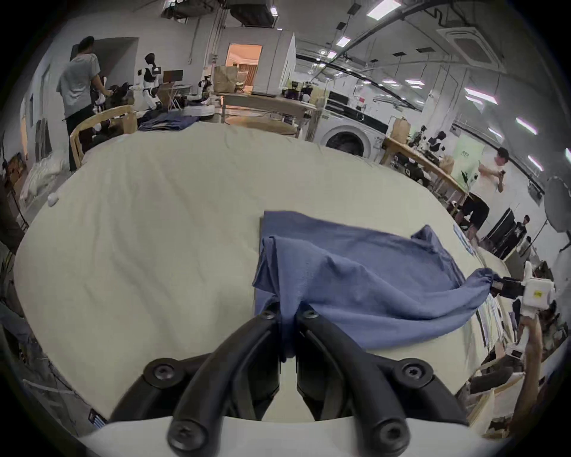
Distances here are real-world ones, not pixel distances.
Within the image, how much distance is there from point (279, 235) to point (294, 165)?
338 millimetres

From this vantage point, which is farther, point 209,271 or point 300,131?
point 300,131

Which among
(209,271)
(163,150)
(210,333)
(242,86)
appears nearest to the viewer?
(210,333)

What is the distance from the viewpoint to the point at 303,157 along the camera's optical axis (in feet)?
2.074

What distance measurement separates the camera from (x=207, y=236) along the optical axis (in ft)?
0.878

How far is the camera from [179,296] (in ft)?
0.614

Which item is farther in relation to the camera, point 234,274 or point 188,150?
point 188,150

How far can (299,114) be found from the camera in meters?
1.238

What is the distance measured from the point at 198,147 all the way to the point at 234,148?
131mm

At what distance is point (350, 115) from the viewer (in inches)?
41.92

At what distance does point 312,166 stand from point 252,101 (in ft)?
3.385

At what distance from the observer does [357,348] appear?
6.0cm

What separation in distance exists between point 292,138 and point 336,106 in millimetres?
587

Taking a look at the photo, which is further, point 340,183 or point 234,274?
point 340,183

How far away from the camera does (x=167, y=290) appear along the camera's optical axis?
0.186m

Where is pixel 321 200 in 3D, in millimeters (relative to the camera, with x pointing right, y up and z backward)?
(94, 74, -432)

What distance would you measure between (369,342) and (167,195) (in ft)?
1.453

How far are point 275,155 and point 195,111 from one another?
3372 mm

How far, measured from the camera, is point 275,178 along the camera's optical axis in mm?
455

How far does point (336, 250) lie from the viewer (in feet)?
1.029

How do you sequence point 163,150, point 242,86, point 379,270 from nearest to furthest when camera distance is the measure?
point 379,270, point 163,150, point 242,86

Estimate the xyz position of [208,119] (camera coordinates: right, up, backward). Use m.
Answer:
(-1.628, 2.308, -2.862)

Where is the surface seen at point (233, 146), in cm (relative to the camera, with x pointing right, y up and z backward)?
(-19.2, 30.6, -56.4)
